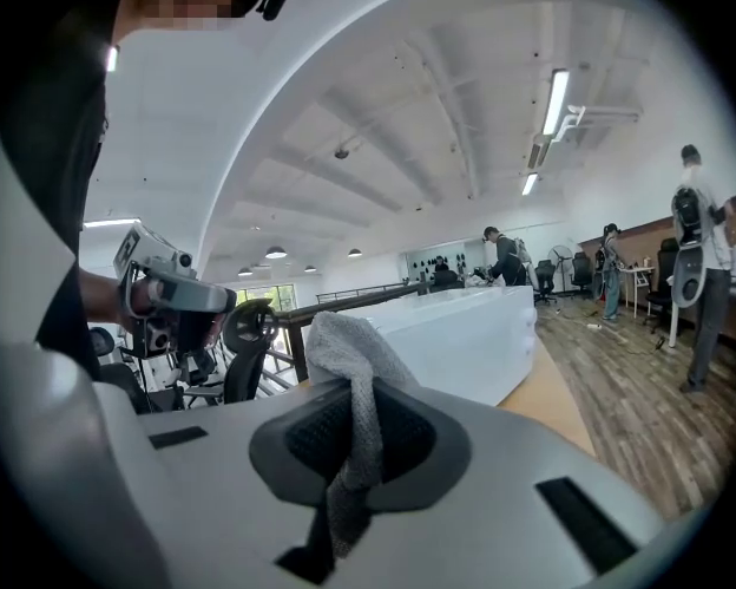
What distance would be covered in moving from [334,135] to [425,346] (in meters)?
3.555

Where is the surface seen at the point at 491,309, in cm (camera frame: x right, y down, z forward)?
(23.6, 3.0, 30.1)

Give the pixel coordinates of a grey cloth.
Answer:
(346,370)

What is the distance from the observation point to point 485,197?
473.5 cm

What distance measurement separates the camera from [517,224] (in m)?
4.213

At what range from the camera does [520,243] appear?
2.220 metres

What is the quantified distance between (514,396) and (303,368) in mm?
770

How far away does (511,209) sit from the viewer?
4257 mm

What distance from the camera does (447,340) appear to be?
0.197m

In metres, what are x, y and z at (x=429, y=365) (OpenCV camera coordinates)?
(0.070, 0.080, 0.188)

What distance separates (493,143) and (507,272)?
2569 millimetres

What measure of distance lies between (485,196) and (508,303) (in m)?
6.454

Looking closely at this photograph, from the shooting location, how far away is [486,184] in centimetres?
401.3

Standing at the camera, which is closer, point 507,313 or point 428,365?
point 428,365

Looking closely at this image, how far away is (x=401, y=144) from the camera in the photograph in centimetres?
277.8

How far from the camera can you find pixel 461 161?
9.710ft
